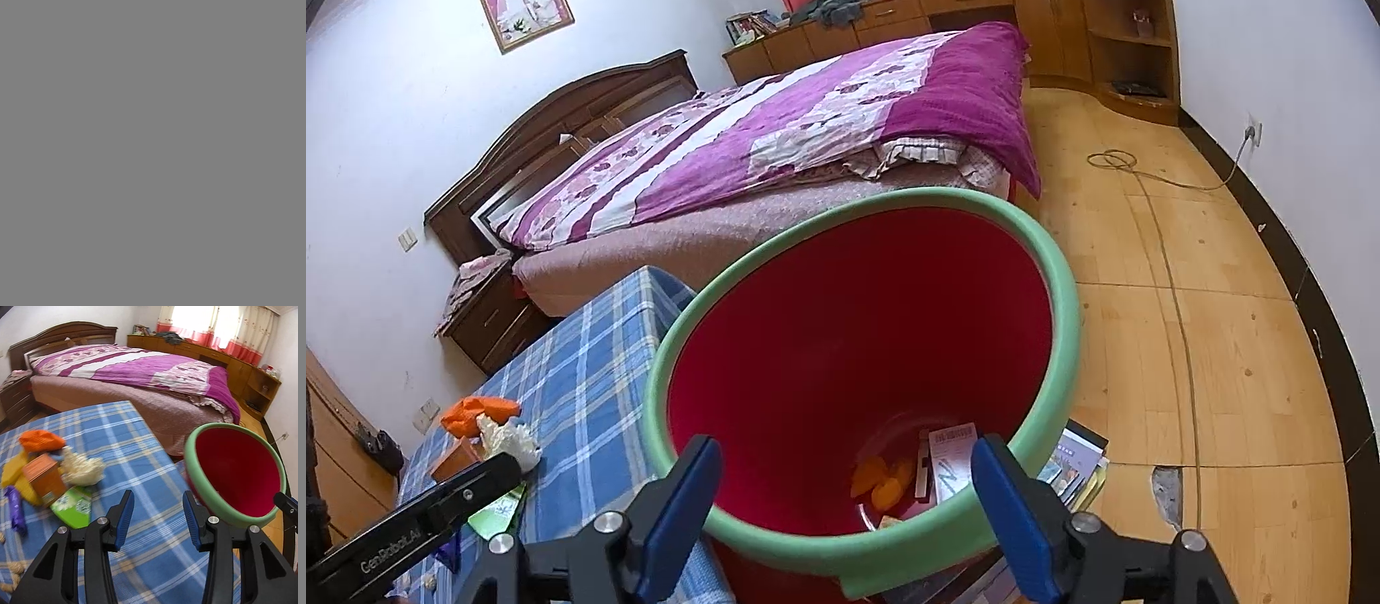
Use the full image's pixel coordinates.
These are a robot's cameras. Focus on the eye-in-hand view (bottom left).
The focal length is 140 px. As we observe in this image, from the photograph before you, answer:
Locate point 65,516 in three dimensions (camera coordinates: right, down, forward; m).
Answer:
(-0.098, 0.069, 0.131)

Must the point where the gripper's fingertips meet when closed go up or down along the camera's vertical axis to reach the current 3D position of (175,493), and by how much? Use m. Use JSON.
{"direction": "down", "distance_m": 0.020}

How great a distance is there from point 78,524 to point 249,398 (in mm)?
2820

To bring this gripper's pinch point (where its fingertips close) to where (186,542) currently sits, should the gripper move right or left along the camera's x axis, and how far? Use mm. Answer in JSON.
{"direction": "right", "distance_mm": 37}

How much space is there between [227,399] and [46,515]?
748 mm

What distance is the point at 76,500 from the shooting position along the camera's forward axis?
0.158 metres

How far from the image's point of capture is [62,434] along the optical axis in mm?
265

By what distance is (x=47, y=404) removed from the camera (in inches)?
41.29

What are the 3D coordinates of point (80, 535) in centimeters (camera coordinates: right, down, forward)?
(-4.2, 4.8, 6.7)

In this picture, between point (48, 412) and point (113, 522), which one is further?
point (48, 412)

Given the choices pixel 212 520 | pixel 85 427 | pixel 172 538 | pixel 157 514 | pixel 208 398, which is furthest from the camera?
pixel 208 398

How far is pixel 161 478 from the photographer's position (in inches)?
8.63

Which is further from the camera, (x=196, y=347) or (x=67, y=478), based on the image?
(x=196, y=347)

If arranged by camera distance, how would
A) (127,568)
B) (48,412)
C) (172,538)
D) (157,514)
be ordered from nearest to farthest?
(127,568), (172,538), (157,514), (48,412)

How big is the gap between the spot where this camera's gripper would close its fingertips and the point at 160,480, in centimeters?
8.8

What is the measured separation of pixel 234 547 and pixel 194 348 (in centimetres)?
309.7

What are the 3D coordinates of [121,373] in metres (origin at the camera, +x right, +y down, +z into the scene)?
(-0.177, -0.490, 0.736)

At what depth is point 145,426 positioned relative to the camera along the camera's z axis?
1.009 ft

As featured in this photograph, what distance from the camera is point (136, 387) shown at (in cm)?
69.6

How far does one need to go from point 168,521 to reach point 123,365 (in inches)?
39.34

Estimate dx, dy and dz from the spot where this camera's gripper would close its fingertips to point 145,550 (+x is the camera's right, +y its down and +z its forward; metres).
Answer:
(-0.017, 0.078, 0.013)

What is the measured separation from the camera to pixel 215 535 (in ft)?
0.201

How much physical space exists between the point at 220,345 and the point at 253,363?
0.796 meters

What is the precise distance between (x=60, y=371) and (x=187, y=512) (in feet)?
4.640

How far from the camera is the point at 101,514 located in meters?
0.169

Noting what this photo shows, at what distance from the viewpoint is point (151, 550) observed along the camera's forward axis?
0.143m

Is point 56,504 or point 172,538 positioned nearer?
point 56,504
